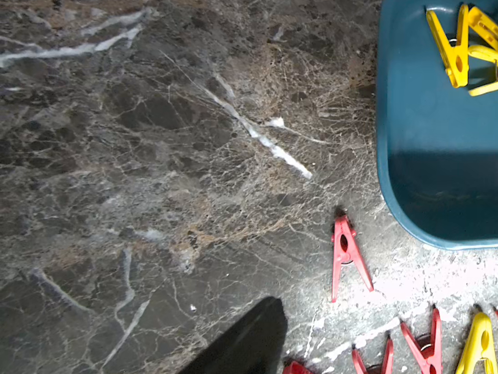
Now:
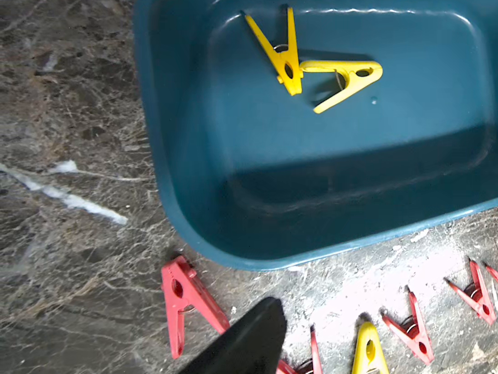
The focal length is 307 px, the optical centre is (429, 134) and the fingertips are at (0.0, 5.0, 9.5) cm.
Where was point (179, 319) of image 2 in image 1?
[340, 268]
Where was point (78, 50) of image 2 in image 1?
[298, 25]
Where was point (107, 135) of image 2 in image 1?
[308, 101]
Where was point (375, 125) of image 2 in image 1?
out of view
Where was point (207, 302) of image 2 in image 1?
[361, 259]
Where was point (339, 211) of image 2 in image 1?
[475, 206]
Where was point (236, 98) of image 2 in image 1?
[407, 84]
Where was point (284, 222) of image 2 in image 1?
[433, 205]
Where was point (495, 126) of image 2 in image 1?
out of view
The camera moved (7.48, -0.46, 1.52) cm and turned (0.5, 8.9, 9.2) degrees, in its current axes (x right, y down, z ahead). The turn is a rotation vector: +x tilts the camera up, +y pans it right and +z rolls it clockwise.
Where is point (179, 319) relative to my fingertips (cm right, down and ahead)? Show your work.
Same point in image 1: (340, 268)
Lens distortion: small
Without the rotation = (340, 268) rotated by (-0.5, -8.9, -9.2) degrees = (310, 296)
Parallax in x = 310 - 179 = 131 px
Pixels from centre = 310 - 429 = -119 px
Depth = (focal length · move right - pixels from centre · move ahead) / parallax = (307 · 7.48 - (-119) · 1.52) / 131 = (2296.36 - (-180.88)) / 131 = 2477.24 / 131 = 18.9 cm
Right of the camera ≈ -15.4 cm
Down from the camera ≈ 10.7 cm
From the fingertips = (right, down, depth) - fingertips = (-15.4, 10.7, 18.9) - (0.0, 5.0, 9.5) = (-15.4, 5.7, 9.4) cm
Between the fingers? no
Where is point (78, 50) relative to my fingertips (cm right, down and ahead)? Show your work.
Same point in image 1: (298, 25)
Lens distortion: small
Without the rotation = (298, 25) rotated by (-0.5, -8.9, -9.2) degrees = (220, 47)
Parallax in x = 220 - 78 = 142 px
Pixels from centre = 220 - 429 = -209 px
Depth = (focal length · move right - pixels from centre · move ahead) / parallax = (307 · 7.48 - (-209) · 1.52) / 142 = (2296.36 - (-317.68)) / 142 = 2614.04 / 142 = 18.4 cm
Right of the camera ≈ -21.1 cm
Down from the camera ≈ -4.8 cm
From the fingertips = (right, down, depth) - fingertips = (-21.1, -4.8, 18.4) - (0.0, 5.0, 9.5) = (-21.1, -9.8, 8.9) cm
Between the fingers? no
